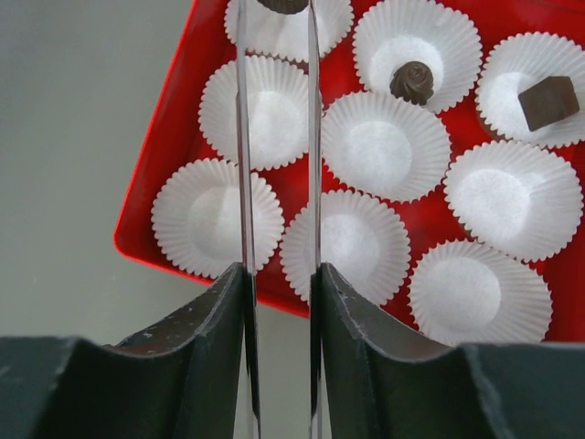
Can you tell me whether the spot at pixel <447, 238> or the spot at pixel <380, 387> is closer to the camera?
The spot at pixel <380, 387>, by the look of it.

Estimate depth: the spot at pixel <399, 265>.
That's 21.0 centimeters.

what is distance of the spot at pixel <140, 219> to the camera
I'd estimate 20.2 centimeters.

distance camera the spot at pixel <509, 167>
The camera is 21.9 centimeters from the spot at pixel <509, 167>.

What's the range from the camera to the spot at pixel <301, 142>?
I'd say 22.5 centimeters.

